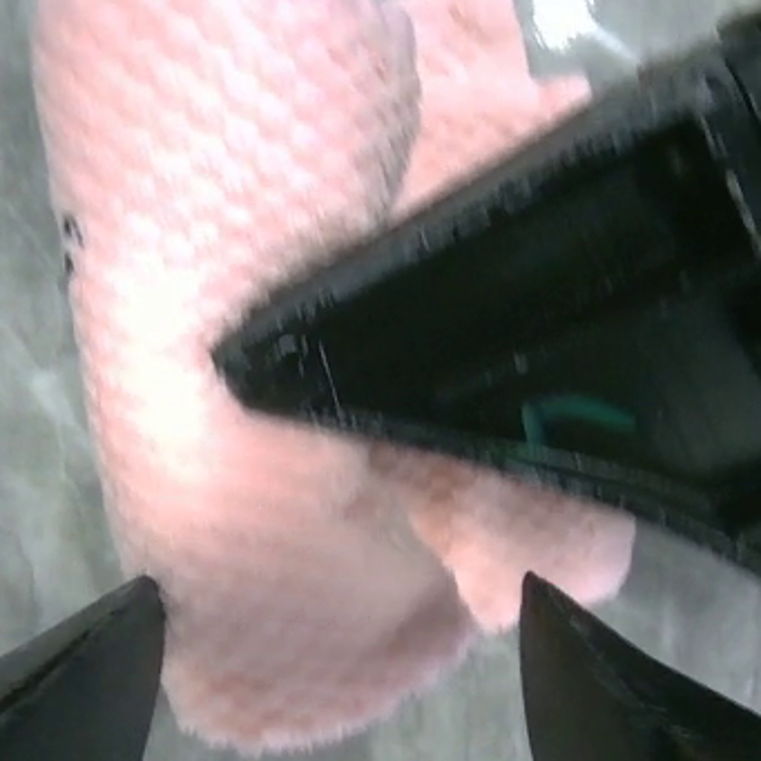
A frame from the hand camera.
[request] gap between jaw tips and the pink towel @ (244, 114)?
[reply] 7.7 cm
